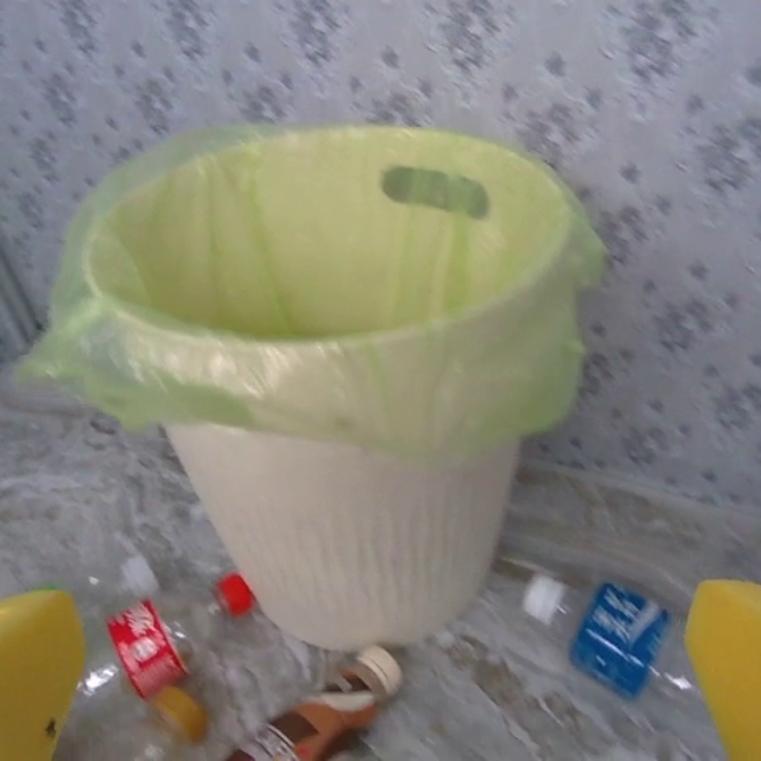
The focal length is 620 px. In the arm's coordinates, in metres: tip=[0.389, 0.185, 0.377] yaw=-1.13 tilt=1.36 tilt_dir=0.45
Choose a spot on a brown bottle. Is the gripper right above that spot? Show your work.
Brown bottle: at (317, 730)
Going straight down, the gripper lands: below the picture
Gap right in the picture: about -0.058 m
Gap up in the picture: about 0.115 m
Picture right, in the arm's axes = (cos(yaw), sin(yaw)) = (cos(-1.13), sin(-1.13)) = (0.427, -0.904)
Picture up, in the arm's axes = (-sin(yaw), cos(yaw)) = (0.904, 0.427)
Move = gap right * picture right + gap up * picture up = -0.058 * (0.427, -0.904) + 0.115 * (0.904, 0.427) = (0.079, 0.102) m
Goal = tip + move = (0.389, 0.185) + (0.079, 0.102) = (0.468, 0.287) m
Distance to move = sqrt(0.079^2 + 0.102^2) = 0.129 m
Lined up (within 0.02 m)? 0.129 >= 0.02, so no
